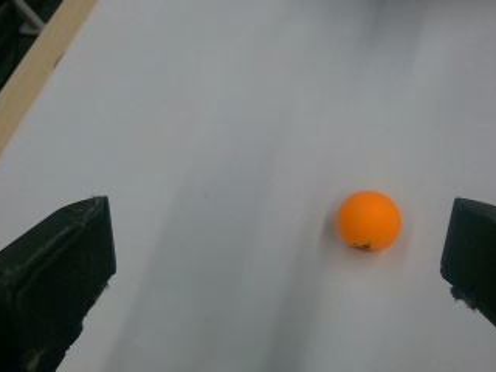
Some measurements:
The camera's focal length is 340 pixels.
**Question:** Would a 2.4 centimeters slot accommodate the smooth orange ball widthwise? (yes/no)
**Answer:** no

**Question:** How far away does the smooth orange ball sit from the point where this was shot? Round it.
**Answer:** 21 centimeters

